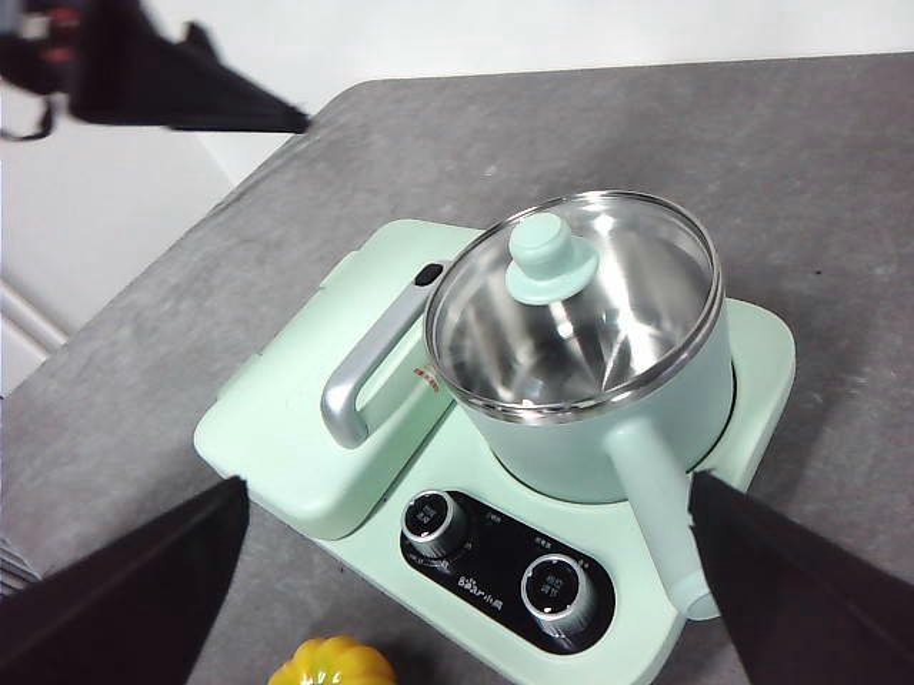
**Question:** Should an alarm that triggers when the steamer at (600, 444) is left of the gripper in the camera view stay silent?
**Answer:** Yes.

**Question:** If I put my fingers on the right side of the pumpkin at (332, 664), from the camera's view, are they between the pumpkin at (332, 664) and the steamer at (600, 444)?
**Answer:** Yes.

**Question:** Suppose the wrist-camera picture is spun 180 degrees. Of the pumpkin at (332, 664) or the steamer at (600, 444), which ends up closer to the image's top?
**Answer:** The pumpkin.

